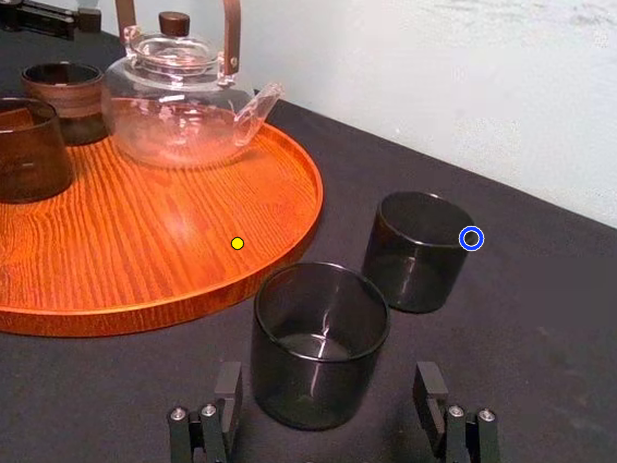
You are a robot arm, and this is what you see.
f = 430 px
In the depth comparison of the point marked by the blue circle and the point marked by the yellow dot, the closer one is the point marked by the blue circle.
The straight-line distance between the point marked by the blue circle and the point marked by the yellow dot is 16.3 cm.
